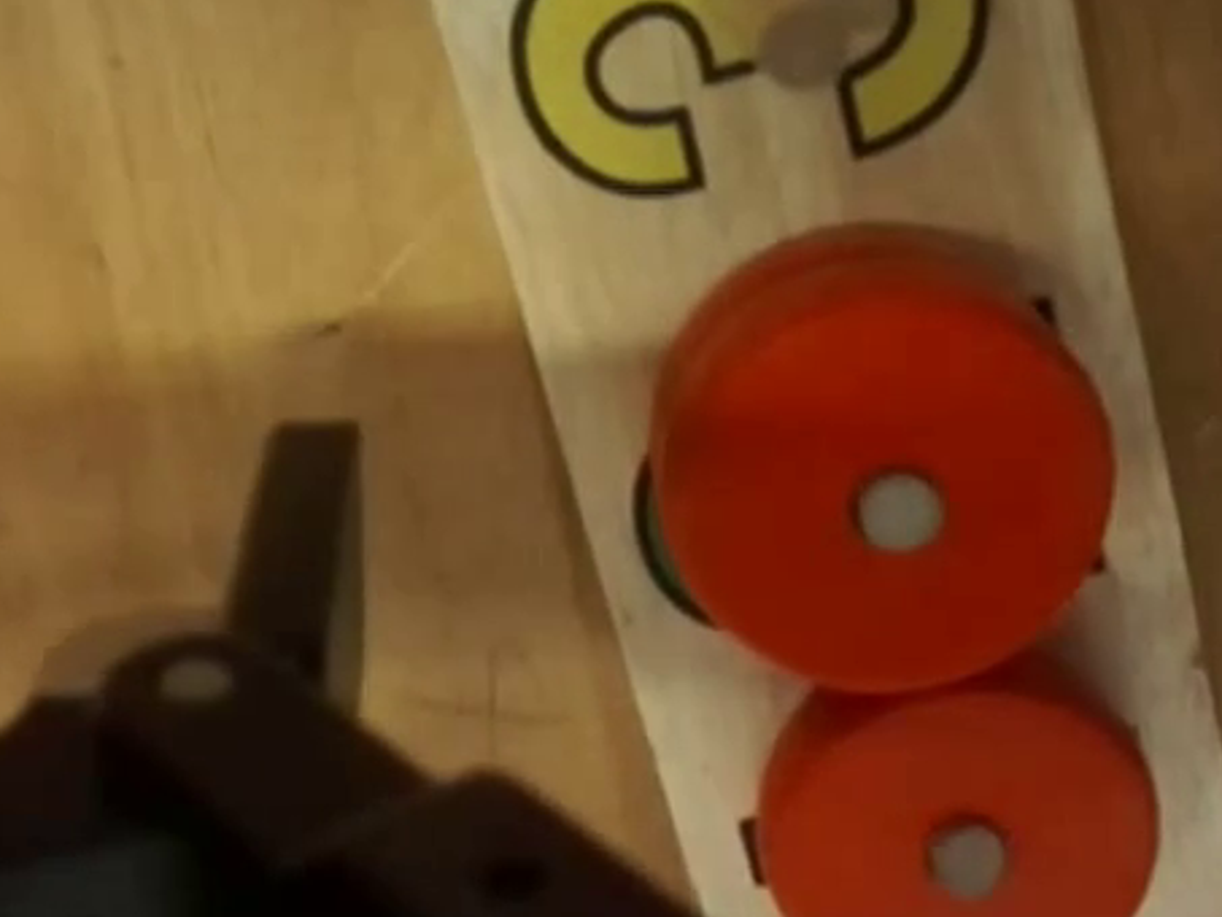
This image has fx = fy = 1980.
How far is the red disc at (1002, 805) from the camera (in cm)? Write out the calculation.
Actual span ~ 3.6 cm
Opposite edges: (759, 805), (1155, 805)
Span in the image = 1155 - 759 = 396 px
Distance from the camera = focal length * actual span / span in the image = 1980 * 3.6 / 396 = 18.0 cm
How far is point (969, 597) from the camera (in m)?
0.17
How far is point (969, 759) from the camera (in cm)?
17.9
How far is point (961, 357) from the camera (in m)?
0.16
